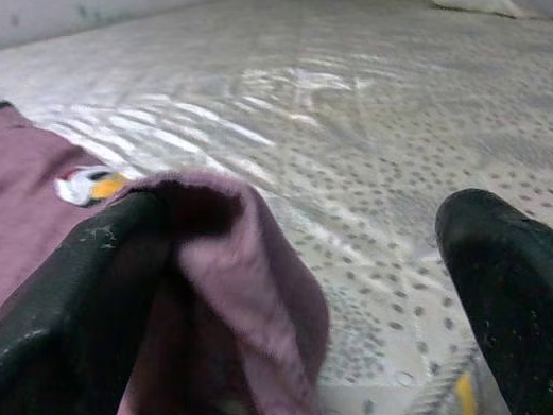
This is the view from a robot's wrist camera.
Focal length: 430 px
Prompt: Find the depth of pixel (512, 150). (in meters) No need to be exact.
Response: roughly 0.45 m

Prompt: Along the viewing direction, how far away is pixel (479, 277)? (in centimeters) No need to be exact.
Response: roughly 9 cm

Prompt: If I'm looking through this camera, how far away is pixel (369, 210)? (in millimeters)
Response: roughly 387 mm

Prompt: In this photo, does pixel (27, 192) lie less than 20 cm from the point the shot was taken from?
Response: no

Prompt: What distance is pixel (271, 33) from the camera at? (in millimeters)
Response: roughly 996 mm

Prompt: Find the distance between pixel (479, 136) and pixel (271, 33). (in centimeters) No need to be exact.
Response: roughly 66 cm

